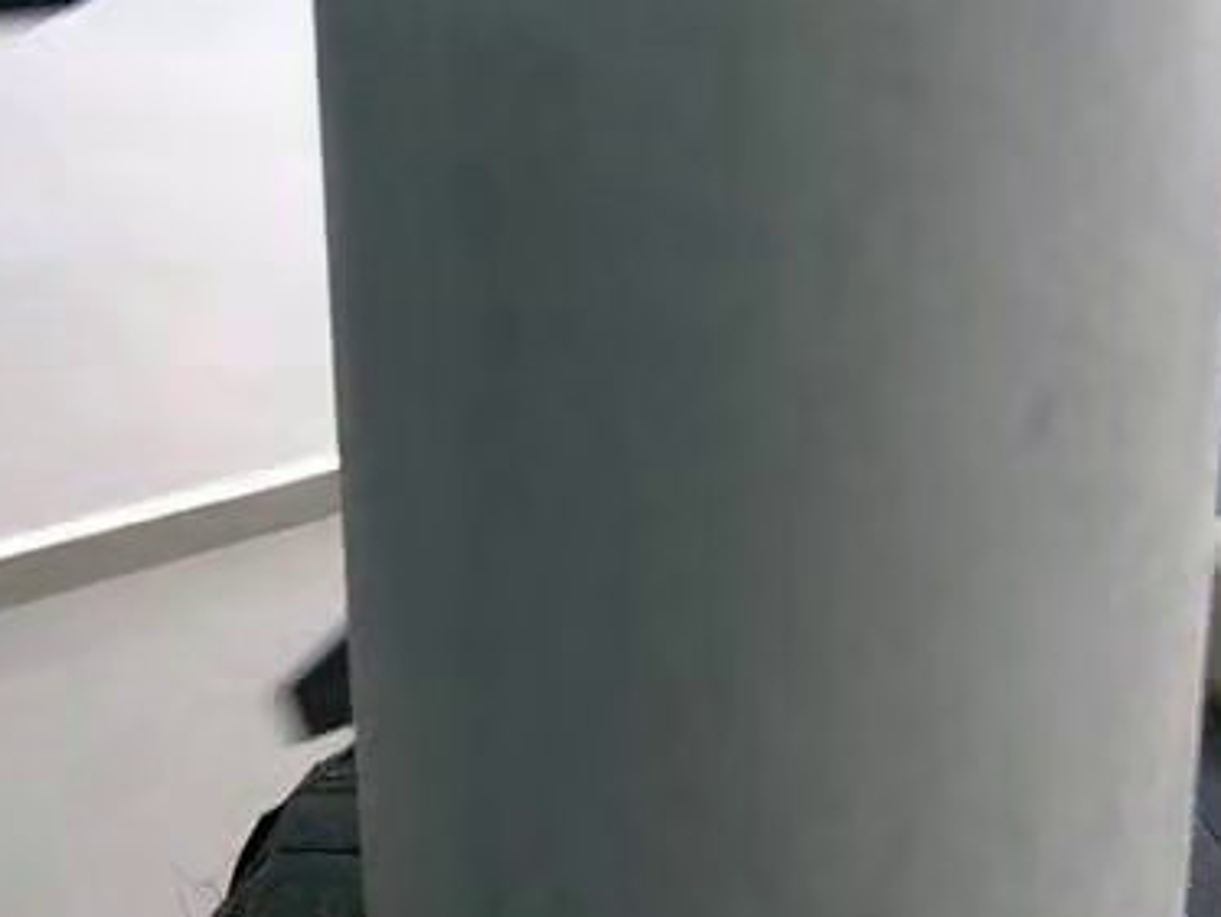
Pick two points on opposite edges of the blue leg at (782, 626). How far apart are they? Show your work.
True span ≈ 3.8 cm
Opposite edges: (354, 626), (1206, 626)
Span in pixels = 1206 − 354 = 852 px
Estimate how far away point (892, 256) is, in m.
0.052
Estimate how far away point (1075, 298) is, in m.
0.053
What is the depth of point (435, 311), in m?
0.055
